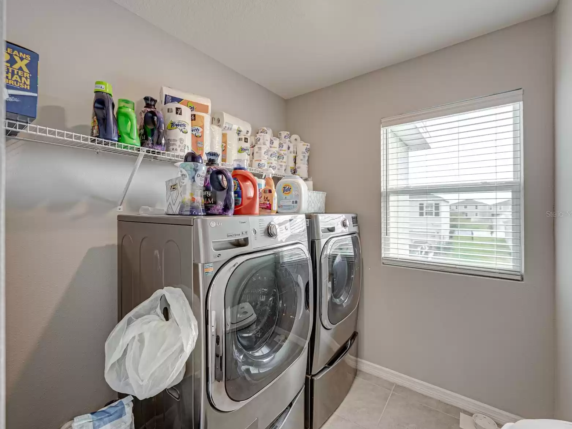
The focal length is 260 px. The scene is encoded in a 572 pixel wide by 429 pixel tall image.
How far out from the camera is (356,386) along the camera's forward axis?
215 centimetres

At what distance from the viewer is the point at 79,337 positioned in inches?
55.4

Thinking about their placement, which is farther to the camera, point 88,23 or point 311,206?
point 311,206

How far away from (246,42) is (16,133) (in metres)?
1.48

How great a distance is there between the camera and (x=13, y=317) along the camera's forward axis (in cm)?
122

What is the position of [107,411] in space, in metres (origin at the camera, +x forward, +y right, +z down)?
(1.18, -0.81, 0.89)

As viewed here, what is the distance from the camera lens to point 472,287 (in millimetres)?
1864

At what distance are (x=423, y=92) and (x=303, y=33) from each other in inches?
40.7

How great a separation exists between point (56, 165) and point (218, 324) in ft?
3.81

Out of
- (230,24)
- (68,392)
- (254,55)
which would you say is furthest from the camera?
(254,55)

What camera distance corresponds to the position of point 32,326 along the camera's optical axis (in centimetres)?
126

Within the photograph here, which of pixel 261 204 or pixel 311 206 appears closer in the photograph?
pixel 261 204

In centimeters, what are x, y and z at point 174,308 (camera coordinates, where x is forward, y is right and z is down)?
(104, -44, 37)

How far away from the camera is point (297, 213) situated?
1917 mm

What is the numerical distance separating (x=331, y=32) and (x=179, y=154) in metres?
1.32

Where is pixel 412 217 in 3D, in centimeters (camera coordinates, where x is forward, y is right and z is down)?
(214, 104, 3)

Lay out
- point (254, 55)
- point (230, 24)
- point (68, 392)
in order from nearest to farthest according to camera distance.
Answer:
point (68, 392) → point (230, 24) → point (254, 55)

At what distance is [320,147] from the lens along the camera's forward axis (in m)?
2.62

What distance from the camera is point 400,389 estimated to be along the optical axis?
6.87ft

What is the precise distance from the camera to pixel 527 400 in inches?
66.7

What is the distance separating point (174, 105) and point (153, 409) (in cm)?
160

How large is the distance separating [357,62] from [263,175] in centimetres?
122

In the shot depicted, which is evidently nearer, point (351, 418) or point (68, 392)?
point (68, 392)
